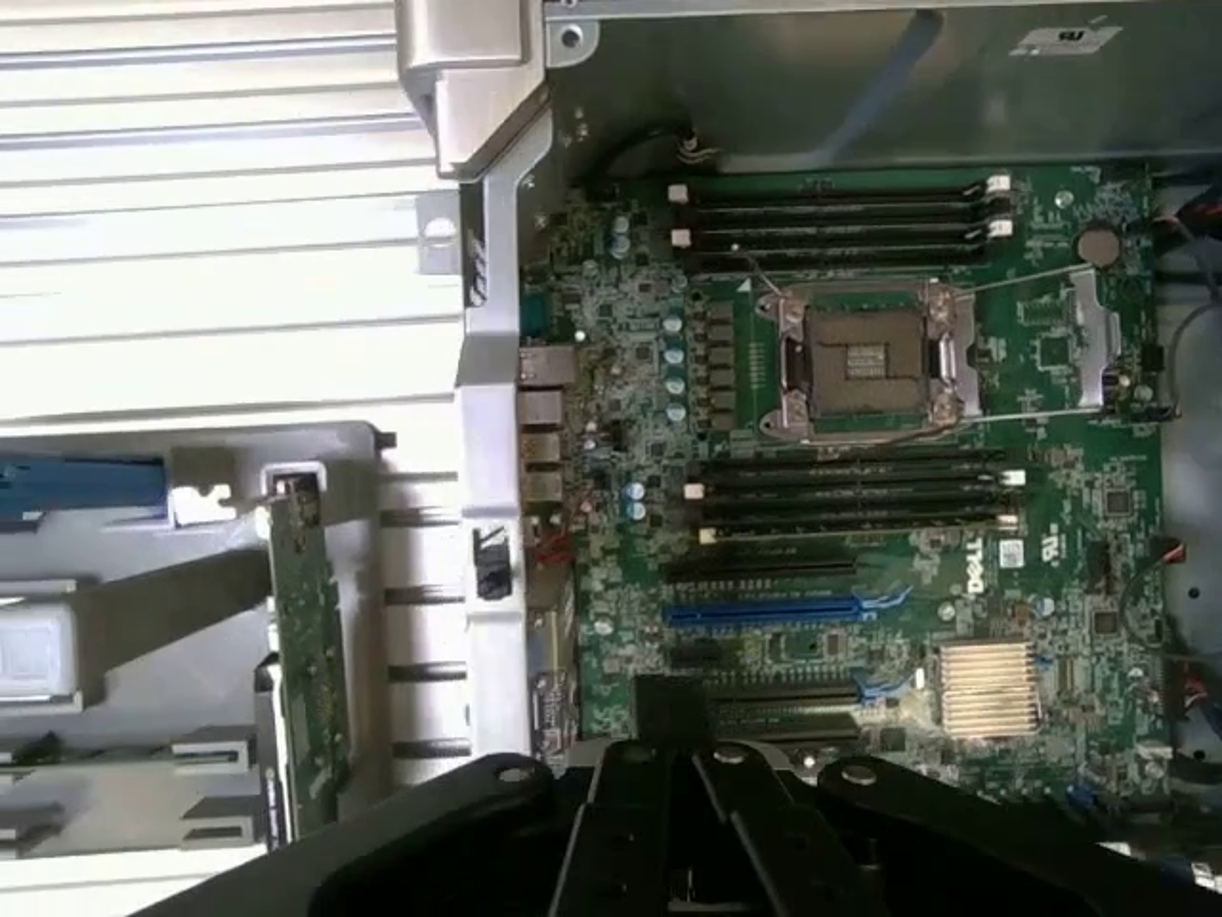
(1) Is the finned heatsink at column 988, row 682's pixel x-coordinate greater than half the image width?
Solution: yes
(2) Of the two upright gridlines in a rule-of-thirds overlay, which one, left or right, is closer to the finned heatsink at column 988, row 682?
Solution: right
